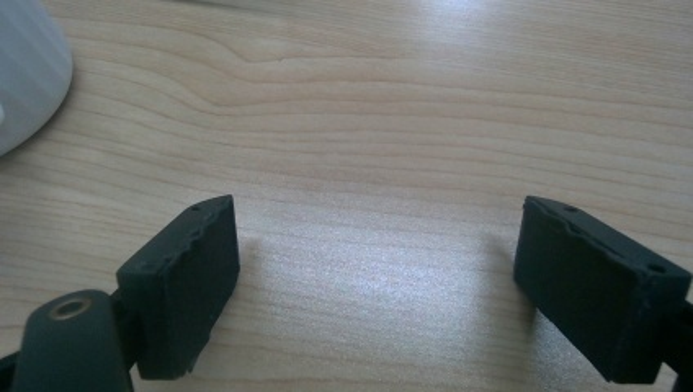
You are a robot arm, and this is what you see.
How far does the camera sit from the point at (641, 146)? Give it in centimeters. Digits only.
12.6
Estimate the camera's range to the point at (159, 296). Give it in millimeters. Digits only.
60
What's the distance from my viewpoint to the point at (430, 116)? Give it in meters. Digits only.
0.132
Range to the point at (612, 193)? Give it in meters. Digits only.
0.117
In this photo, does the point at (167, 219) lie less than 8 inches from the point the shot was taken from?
yes
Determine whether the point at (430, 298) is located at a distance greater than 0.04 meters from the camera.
yes
